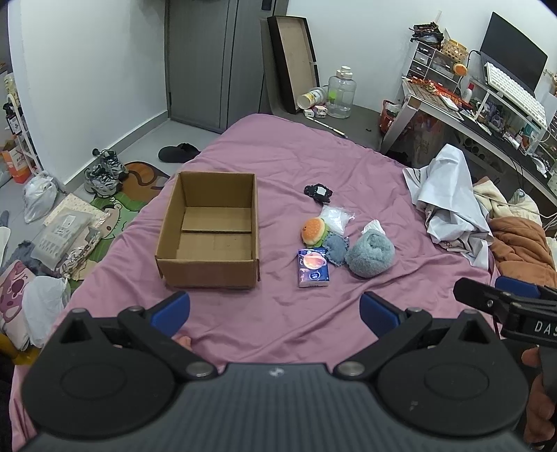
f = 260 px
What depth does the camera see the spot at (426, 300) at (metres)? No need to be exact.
approximately 0.46m
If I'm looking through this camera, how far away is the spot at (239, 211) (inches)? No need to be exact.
approximately 22in
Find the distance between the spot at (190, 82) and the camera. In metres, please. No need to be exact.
approximately 1.39m
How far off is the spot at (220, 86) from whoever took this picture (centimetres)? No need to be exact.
approximately 135cm
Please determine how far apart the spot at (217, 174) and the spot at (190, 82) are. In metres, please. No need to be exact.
approximately 1.31m
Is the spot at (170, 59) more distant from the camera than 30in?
yes
